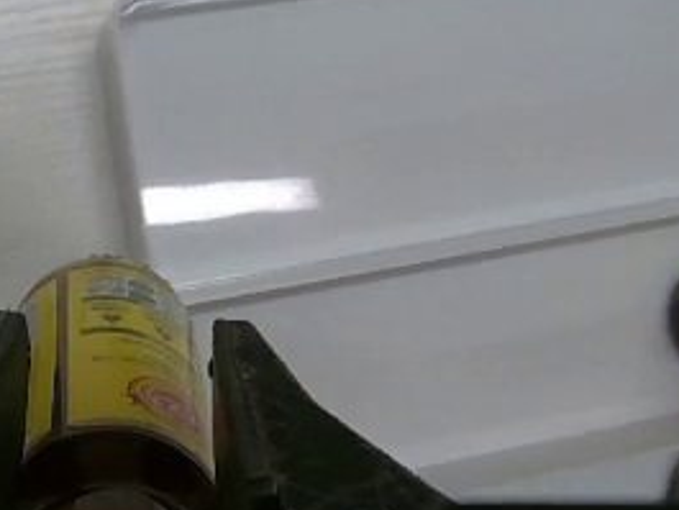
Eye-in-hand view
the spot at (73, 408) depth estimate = 12.8 cm.
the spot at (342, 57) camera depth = 35.8 cm.
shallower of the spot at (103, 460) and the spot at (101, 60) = The spot at (103, 460).
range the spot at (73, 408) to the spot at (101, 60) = 22.9 cm.
